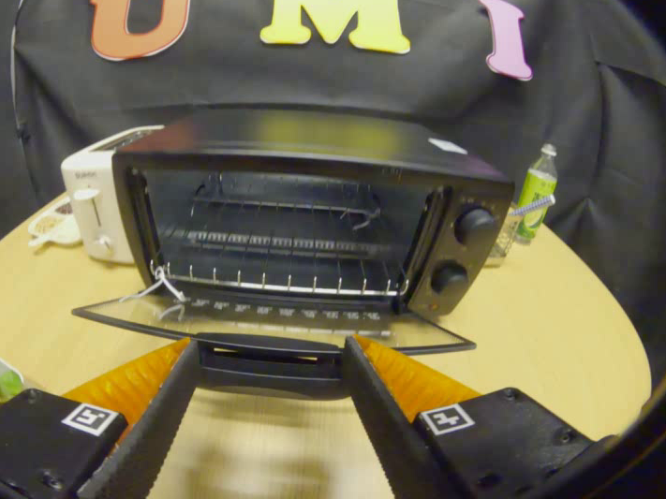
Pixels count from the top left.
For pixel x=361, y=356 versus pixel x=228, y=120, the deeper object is pixel x=228, y=120.
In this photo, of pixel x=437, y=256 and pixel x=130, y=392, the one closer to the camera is pixel x=130, y=392.
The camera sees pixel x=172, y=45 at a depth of 44 centimeters.
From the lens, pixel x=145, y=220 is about 23 centimeters away.
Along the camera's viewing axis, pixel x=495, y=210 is 23 centimeters out.
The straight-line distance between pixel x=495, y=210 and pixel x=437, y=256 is 7 centimeters.
